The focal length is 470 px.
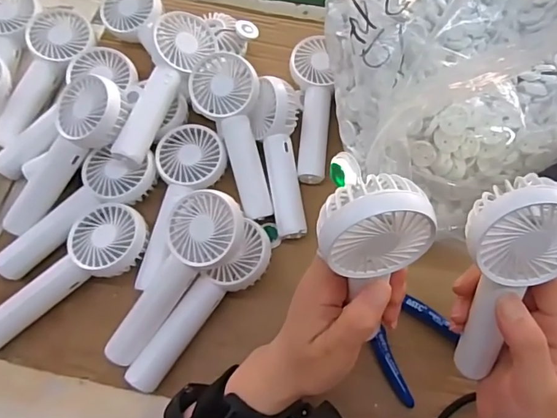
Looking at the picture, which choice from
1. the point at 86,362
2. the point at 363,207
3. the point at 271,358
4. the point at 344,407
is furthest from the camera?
the point at 86,362

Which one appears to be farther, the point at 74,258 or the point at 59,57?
the point at 59,57

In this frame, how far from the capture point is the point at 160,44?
1.384ft

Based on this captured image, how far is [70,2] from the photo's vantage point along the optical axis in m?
0.538

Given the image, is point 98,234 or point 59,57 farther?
point 59,57

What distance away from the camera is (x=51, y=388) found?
0.394m

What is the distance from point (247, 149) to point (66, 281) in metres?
0.174

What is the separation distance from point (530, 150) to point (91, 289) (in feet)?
1.186

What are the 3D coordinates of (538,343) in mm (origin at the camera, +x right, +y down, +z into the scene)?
(133, 69, 225)

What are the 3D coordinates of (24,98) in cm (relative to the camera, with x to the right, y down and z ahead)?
(-22.6, -10.1, 46.9)

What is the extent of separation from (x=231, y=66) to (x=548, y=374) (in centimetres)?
32.9

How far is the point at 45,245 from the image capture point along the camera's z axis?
1.389 feet

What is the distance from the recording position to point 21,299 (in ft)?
1.297

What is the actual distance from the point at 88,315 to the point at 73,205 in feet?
0.298

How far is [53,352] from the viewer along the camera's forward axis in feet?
1.334

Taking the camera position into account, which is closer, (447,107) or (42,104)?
(447,107)

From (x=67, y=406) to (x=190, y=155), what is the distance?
0.696 feet

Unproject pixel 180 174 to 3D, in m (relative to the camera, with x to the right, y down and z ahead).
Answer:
(-0.080, -0.030, 0.417)

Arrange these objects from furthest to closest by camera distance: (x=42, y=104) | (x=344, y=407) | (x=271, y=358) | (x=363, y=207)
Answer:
(x=42, y=104)
(x=344, y=407)
(x=271, y=358)
(x=363, y=207)

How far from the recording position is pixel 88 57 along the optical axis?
46.9cm

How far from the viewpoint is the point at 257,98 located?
1.361 feet

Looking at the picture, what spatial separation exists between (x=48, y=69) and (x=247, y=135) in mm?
207

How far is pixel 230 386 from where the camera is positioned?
0.311 metres
